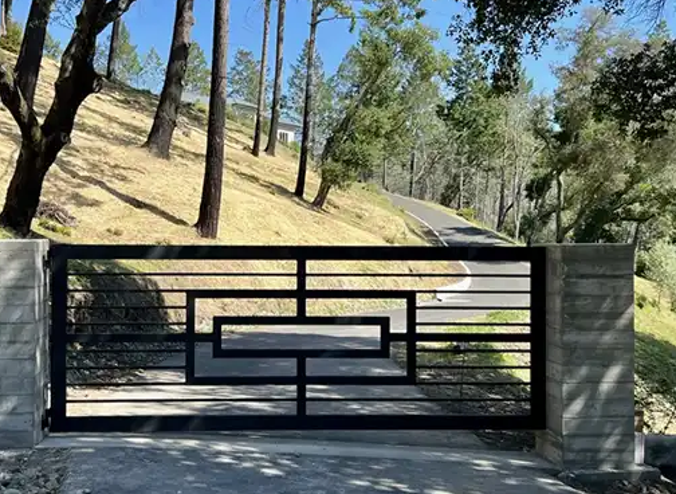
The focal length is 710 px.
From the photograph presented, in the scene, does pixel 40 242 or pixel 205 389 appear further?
pixel 205 389

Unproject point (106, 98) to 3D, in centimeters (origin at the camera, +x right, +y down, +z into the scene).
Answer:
(-976, -625, 2966)

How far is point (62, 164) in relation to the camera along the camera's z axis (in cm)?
1912

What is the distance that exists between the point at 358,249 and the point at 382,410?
2.19m

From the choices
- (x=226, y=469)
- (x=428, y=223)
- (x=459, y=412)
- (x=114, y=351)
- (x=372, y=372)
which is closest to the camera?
(x=226, y=469)

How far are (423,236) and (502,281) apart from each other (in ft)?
26.8

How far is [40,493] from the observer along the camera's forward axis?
164 inches

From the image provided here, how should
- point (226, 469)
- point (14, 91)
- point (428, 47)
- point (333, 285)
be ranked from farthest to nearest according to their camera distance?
point (428, 47) → point (333, 285) → point (14, 91) → point (226, 469)

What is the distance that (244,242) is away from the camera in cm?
1915

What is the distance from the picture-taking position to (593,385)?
17.7 feet

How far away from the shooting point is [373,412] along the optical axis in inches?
276

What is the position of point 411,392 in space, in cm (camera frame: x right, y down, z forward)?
(85, 171, 840)

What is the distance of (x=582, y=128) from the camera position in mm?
29206

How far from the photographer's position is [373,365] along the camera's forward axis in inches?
375

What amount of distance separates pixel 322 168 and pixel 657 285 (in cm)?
1458

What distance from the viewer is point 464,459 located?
216 inches

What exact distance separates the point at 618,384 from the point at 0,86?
9416mm

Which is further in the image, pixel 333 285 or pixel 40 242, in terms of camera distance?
pixel 333 285

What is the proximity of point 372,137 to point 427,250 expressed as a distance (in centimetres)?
2132

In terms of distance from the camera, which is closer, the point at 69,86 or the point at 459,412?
the point at 459,412

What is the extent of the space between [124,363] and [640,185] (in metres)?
31.3

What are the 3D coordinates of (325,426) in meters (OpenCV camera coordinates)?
(-0.10, 1.39, 5.53)

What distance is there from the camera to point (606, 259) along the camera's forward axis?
5357 mm
